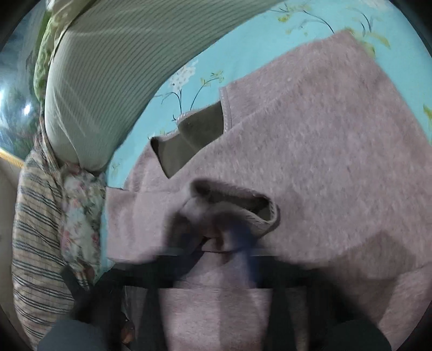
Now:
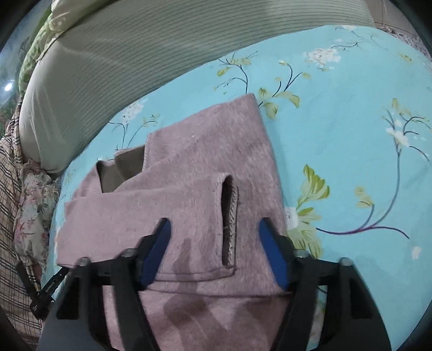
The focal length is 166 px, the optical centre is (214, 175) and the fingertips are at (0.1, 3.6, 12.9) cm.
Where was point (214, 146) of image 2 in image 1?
[332, 83]
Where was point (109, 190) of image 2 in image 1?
[175, 168]
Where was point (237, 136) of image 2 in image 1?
[359, 69]
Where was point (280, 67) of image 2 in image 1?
[348, 10]
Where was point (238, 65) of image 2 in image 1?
[300, 11]
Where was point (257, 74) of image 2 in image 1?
[331, 16]
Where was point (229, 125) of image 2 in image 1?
[343, 58]
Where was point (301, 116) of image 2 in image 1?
[399, 57]
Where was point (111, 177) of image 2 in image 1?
[174, 152]
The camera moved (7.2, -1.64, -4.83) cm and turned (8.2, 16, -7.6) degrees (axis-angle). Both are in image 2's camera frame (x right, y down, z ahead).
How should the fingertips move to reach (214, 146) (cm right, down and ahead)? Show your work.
Same point in image 1: (332, 83)
Lens distortion: too large to triangulate
Depth ≈ 17.5 cm
Right of the camera ≈ 0.1 cm
Down from the camera ≈ -3.2 cm
Offset = (right, down, depth) - fingertips = (0.1, -3.2, 17.5) - (0.1, 3.6, 12.9) = (0.0, -6.8, 4.6) cm
Between the fingers? no
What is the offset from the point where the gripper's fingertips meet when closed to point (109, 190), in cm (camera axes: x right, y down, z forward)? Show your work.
Same point in image 1: (175, 168)
Lens distortion: too large to triangulate
Depth ≈ 25.2 cm
Right of the camera ≈ -18.7 cm
Down from the camera ≈ 2.6 cm
Offset = (right, down, depth) - fingertips = (-18.7, 2.6, 25.2) - (0.1, 3.6, 12.9) = (-18.8, -1.0, 12.3) cm
Between the fingers? no
